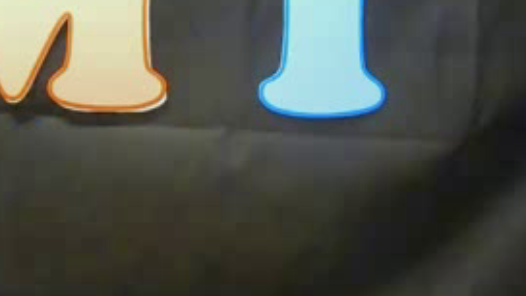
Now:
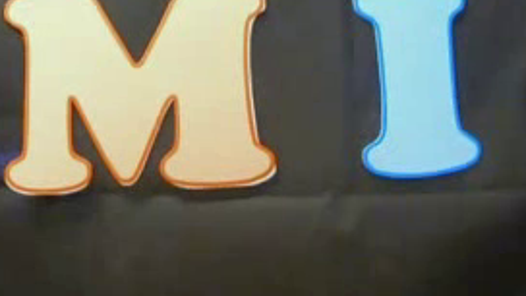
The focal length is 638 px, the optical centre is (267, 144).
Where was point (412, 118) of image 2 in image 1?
[314, 56]
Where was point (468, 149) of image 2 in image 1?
[372, 94]
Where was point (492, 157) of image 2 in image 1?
[396, 104]
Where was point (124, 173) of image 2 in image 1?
[11, 90]
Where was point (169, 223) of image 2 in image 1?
[52, 146]
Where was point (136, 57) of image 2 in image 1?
out of view
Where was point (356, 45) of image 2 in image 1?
out of view
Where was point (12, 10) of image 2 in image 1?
out of view
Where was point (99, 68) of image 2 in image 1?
out of view
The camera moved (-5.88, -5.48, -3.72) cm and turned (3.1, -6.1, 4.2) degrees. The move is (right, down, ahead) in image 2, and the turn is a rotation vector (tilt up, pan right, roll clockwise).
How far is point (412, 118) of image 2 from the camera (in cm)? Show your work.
In image 1: (314, 56)
Lens distortion: too large to triangulate
Estimated depth ≈ 86.8 cm
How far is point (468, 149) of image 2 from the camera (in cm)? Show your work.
In image 1: (372, 94)
Lens distortion: too large to triangulate
Estimated depth ≈ 87.3 cm
